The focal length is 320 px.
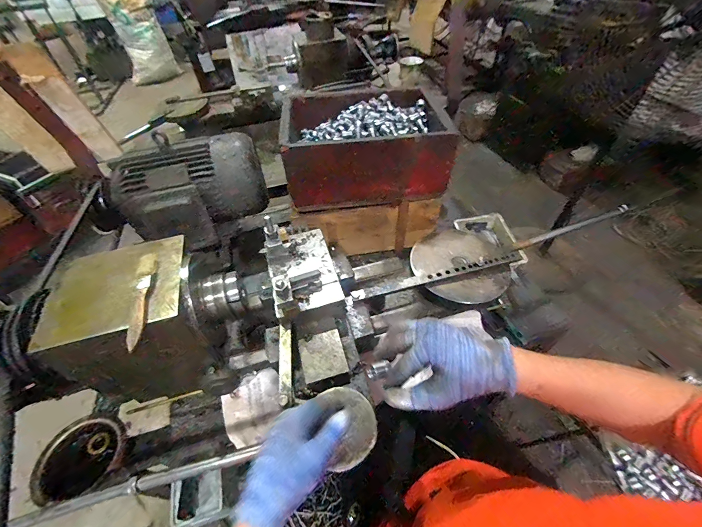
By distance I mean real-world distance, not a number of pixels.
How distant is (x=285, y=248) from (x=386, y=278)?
21.5 cm

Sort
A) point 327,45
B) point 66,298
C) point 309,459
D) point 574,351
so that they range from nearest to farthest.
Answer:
1. point 309,459
2. point 66,298
3. point 574,351
4. point 327,45

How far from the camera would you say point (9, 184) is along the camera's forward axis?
5.248 ft

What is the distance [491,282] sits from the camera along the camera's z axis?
0.61 metres

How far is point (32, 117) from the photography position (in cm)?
73.4

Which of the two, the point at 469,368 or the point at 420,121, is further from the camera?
the point at 420,121

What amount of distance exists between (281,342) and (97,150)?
74.8 centimetres

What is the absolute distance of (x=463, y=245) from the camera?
659mm

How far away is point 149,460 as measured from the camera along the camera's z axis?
55.2 centimetres

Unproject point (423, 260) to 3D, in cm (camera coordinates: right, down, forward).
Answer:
(14.4, -0.6, 63.6)

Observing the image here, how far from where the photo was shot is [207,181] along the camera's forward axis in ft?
2.28

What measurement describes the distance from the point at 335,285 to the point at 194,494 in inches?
17.93

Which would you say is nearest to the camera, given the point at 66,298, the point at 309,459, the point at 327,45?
the point at 309,459

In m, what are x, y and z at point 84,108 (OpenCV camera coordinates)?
(-0.621, -0.362, 0.746)

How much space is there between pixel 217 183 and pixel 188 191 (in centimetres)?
6.7

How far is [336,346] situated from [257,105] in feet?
3.27

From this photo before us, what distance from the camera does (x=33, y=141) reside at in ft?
2.52

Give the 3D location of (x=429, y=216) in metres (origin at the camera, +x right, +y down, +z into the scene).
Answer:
(0.189, -0.114, 0.771)

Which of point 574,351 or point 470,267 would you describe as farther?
point 574,351

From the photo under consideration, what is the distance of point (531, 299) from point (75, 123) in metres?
1.13

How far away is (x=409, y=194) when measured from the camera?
72.1cm

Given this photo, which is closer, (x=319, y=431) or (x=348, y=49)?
(x=319, y=431)

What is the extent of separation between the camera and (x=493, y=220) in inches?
33.28
